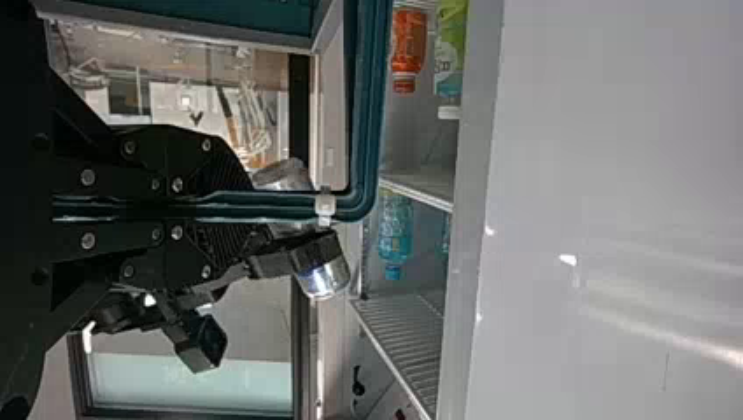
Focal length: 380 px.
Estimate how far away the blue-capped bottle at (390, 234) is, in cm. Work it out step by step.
True size ≈ 6.0 cm
Endpoints: (378, 234), (410, 235)
Apparent size = √((410 - 378)² + (235 - 234)²) = 32 px
Depth = focal length · true size / apparent size = 380 · 6.0 / 32 = 71.2 cm
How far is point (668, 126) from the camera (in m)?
0.32
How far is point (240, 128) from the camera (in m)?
0.81
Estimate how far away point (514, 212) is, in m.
0.29
